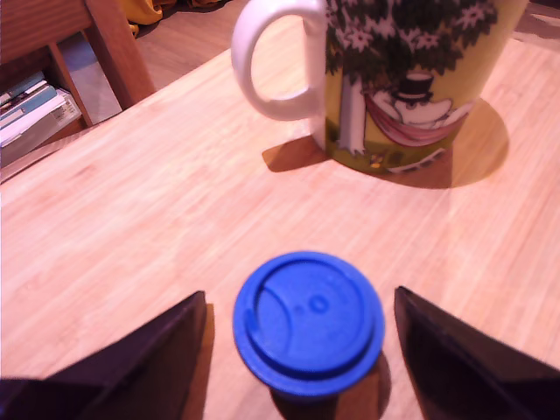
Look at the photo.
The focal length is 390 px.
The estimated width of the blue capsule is four centimetres.
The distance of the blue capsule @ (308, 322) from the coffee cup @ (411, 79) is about nine centimetres.
